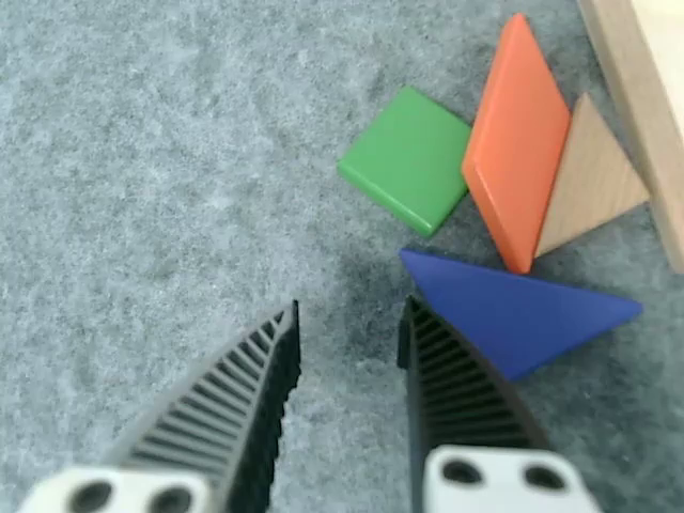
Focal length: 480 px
Comparing the point at (407, 34) and the dark blue triangle at (524, 315), the smaller distance from the camera belongs to the dark blue triangle at (524, 315).
Comparing how far the point at (161, 45) and the point at (603, 121) are from the camera, the nearer is the point at (603, 121).
The depth of the point at (127, 465) is 7.7 cm.
The vector from the dark blue triangle at (524, 315) to the point at (603, 121) has a length of 5.5 cm.
The range from the camera to the green square at (405, 159) is 13.3 cm.
The green square at (405, 159) lies at a distance from the point at (81, 131) of about 11.8 cm.
